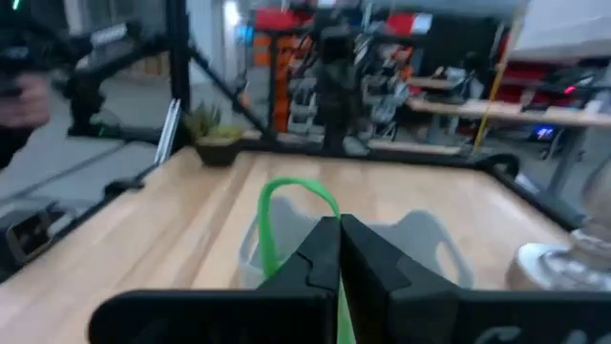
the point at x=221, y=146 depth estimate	0.59 m.
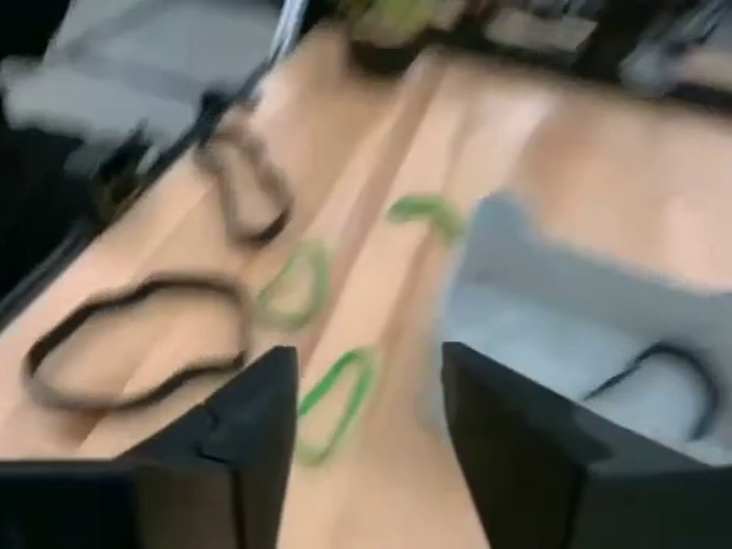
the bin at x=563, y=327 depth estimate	0.35 m.
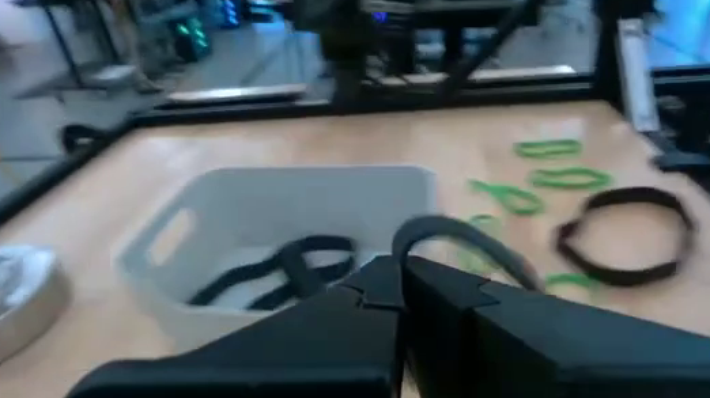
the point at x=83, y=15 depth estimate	3.84 m.
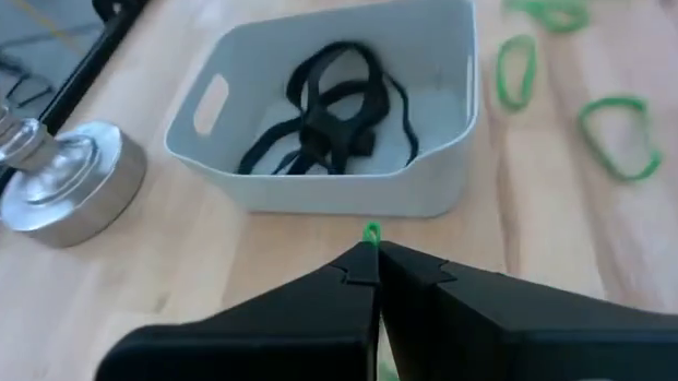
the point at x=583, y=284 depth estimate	0.20 m.
